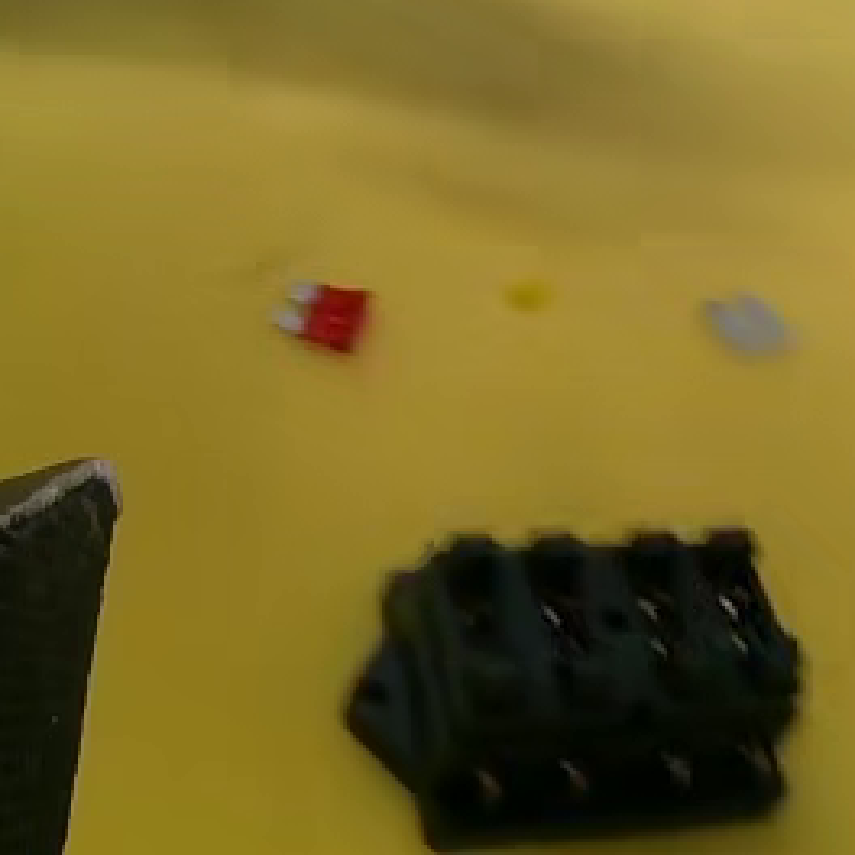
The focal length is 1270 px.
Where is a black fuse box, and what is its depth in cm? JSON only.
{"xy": [558, 684], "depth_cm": 19.6}
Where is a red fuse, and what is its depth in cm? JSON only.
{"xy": [322, 312], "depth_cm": 27.9}
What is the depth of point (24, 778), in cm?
8.0
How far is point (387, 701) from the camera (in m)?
0.211
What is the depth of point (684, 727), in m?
0.200
